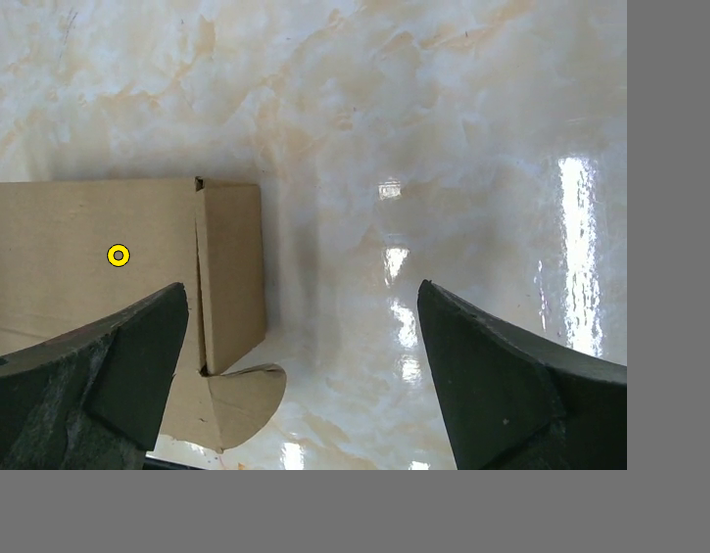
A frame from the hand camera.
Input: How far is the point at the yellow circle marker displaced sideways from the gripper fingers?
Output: left: 9.5 centimeters
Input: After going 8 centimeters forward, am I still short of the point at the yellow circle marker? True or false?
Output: false
